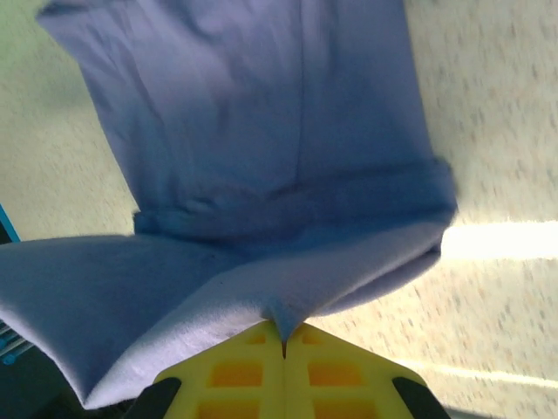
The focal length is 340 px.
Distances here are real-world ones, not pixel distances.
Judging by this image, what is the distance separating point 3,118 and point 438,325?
1.904 ft

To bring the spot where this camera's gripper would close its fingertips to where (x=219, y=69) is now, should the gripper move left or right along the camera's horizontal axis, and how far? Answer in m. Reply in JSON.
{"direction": "left", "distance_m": 0.046}

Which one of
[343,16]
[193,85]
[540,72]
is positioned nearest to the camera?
[540,72]

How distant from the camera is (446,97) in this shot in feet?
0.61

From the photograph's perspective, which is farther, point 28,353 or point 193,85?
point 28,353

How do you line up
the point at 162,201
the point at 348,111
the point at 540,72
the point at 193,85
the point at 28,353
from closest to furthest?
the point at 540,72
the point at 348,111
the point at 193,85
the point at 162,201
the point at 28,353

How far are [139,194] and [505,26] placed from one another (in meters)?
0.33

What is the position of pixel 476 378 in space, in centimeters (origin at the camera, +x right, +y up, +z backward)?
(14.4, -12.1, -24.7)

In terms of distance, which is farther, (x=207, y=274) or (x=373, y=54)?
(x=207, y=274)

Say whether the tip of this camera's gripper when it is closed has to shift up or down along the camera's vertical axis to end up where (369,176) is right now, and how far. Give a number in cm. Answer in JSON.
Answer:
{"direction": "up", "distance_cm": 5.8}

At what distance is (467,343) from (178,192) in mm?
269

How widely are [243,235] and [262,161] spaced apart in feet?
0.22

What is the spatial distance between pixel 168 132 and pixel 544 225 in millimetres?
283

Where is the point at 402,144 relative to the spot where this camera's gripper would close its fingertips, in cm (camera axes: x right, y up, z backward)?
(7.3, 7.6, -11.4)

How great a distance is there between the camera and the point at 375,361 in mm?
68

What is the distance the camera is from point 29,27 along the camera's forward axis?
353 mm

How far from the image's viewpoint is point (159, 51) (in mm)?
272

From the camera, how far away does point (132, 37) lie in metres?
0.28

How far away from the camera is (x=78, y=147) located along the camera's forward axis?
15.56 inches

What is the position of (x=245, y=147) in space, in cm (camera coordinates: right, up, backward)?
(-2.7, 5.0, -26.4)

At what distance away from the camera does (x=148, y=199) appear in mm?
352

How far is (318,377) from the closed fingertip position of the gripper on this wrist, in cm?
2.3

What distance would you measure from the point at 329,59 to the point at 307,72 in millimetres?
17

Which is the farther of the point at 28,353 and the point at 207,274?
the point at 28,353

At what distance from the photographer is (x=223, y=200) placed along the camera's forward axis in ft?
0.96

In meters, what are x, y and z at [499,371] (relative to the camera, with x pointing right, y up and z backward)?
(0.153, -0.111, -0.236)

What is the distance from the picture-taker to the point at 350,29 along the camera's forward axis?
0.641 feet
